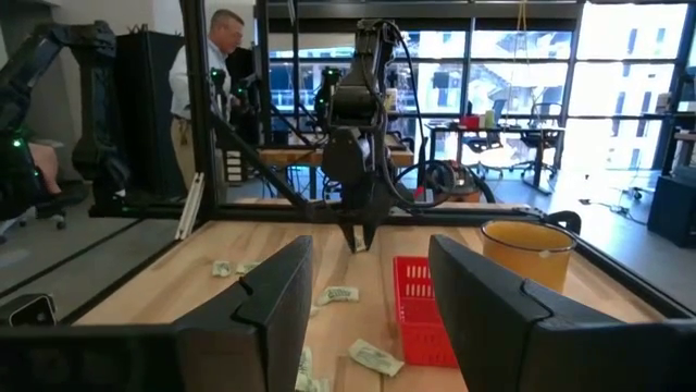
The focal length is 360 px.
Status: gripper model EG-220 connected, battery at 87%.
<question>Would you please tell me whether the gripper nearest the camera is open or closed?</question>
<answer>The gripper is open.</answer>
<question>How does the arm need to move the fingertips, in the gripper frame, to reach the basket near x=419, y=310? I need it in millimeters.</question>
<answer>right: 81, down: 236 and forward: 267</answer>
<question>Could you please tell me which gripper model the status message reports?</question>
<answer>EG-220</answer>
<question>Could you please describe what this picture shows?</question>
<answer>A view between two dark gripper fingers shows a wooden tabletop with small pale wrapped items, a red slotted container and a yellow mug, with robot arms, a standing person and large windows beyond.</answer>
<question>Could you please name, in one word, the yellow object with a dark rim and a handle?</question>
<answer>Mug</answer>
